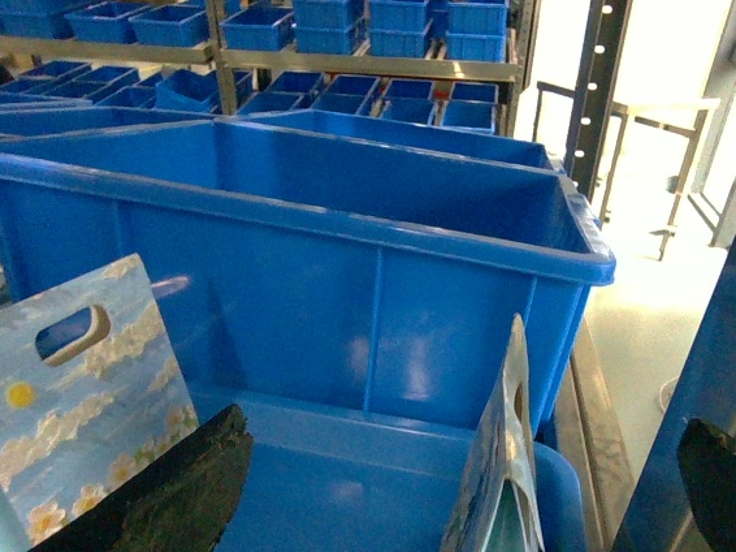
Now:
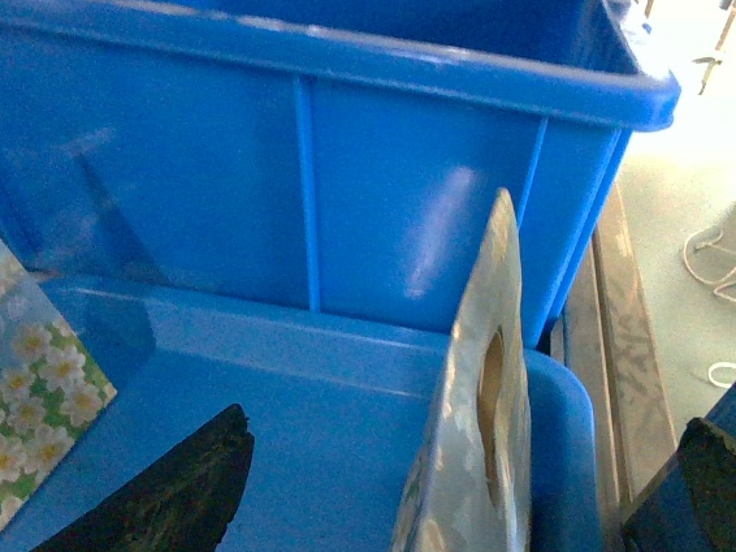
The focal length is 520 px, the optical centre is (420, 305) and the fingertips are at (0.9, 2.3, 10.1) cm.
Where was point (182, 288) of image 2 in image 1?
[258, 391]
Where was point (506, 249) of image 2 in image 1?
[521, 345]
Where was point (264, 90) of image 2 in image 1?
[355, 254]
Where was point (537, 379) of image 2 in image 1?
[536, 461]
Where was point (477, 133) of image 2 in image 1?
[492, 285]
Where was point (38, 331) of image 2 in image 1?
[178, 412]
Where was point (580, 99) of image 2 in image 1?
[556, 266]
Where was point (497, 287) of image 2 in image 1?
[519, 362]
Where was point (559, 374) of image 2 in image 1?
[553, 456]
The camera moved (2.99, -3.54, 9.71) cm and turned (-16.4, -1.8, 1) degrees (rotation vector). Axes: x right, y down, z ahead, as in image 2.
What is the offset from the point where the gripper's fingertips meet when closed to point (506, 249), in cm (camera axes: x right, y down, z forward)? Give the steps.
Match in image 1: (521, 345)
Lens distortion: small
Without the rotation = (521, 345) rotated by (16.4, 1.8, -1) degrees = (540, 192)
Shift in y = 192 - 249 = -57 px
Pixels from centre = 192 - 305 = -113 px
Depth = (focal length × move down - pixels from centre × move ahead) / shift = (520 × (-3.54) - (-113) × 9.71) / (-57) = (-1840.8 - (-1097.23)) / (-57) = -743.57 / (-57) = 13.0 cm
Right of the camera = (x - centre x) × depth / focal length = (506 - 420) × 13.0 / 520 = 2.1 cm
Down from the camera = (y - centre y) × depth / focal length = (249 - 305) × 13.0 / 520 = -1.4 cm
Offset = (right, down, depth) - fingertips = (2.1, -1.4, 13.0) - (0.9, 2.3, 10.1) = (1.2, -3.7, 2.9) cm
If I closed now, would that point be between the fingertips? no
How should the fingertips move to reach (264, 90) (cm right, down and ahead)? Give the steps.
Match in image 1: (355, 254)
Lens distortion: small
Without the rotation = (355, 254) rotated by (16.4, 1.8, -1) degrees = (365, 97)
Shift in x = 365 - 264 = 101 px
Pixels from centre = 365 - 420 = -55 px
Depth = (focal length × move right - pixels from centre × move ahead) / shift = (520 × 2.99 - (-55) × 9.71) / 101 = (1554.8 - (-534.05)) / 101 = 2088.85 / 101 = 20.7 cm
Right of the camera = (x - centre x) × depth / focal length = (264 - 420) × 20.7 / 520 = -6.2 cm
Down from the camera = (y - centre y) × depth / focal length = (90 - 305) × 20.7 / 520 = -8.6 cm
Offset = (right, down, depth) - fingertips = (-6.2, -8.6, 20.7) - (0.9, 2.3, 10.1) = (-7.1, -10.9, 10.6) cm
If I closed now, would that point be between the fingertips? no
